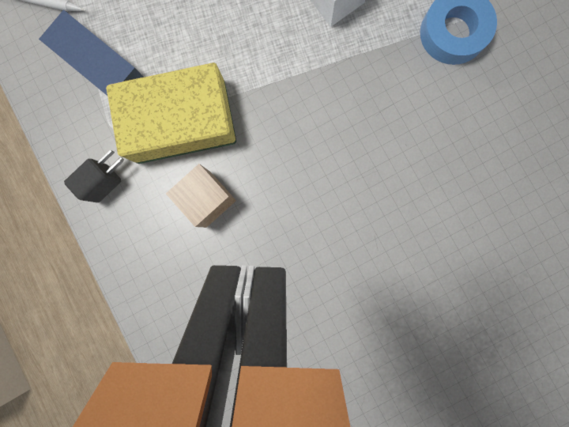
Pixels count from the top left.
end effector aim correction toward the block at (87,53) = Left: 181 mm; up: 99 mm
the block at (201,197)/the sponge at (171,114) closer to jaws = The block
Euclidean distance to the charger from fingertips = 270 mm
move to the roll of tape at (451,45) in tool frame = Right: 175 mm; up: 105 mm; forward: 269 mm
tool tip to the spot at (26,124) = 379 mm
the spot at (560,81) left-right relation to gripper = Right
